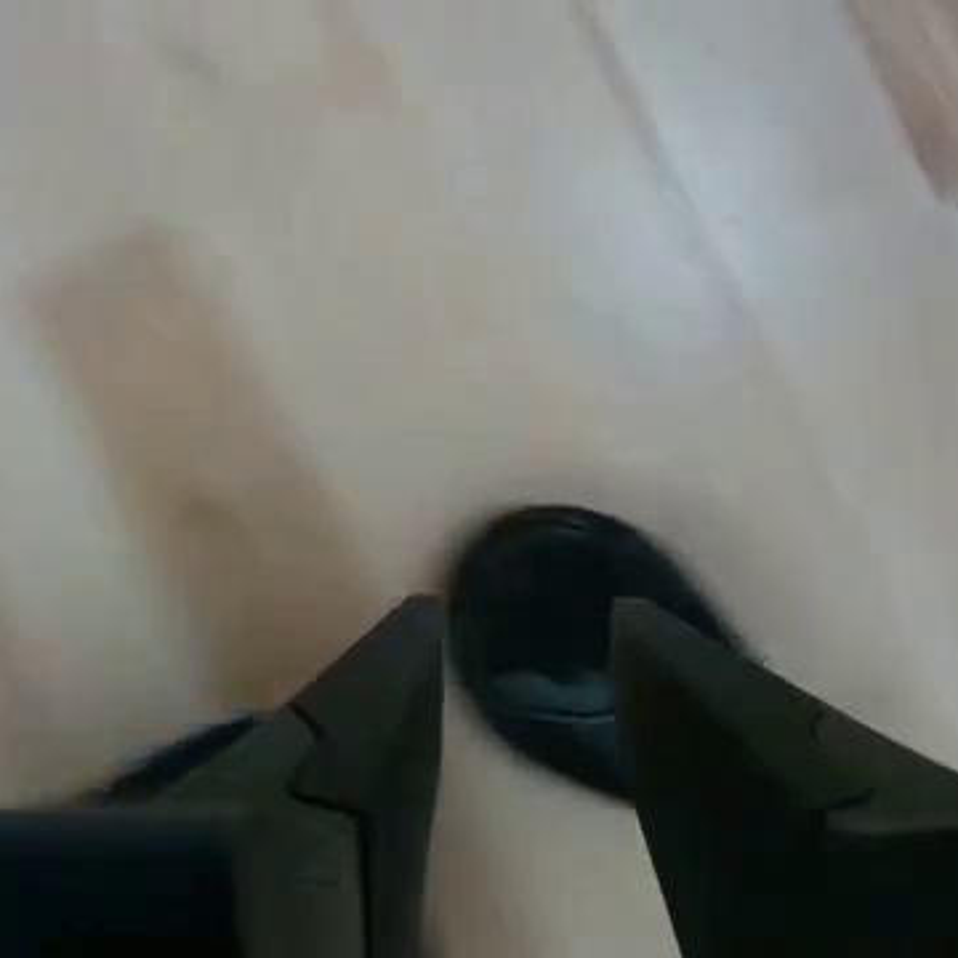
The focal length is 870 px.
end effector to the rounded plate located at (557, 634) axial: 2.3 inches
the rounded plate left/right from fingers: right 0.5 inches
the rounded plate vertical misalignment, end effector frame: down 1.4 inches
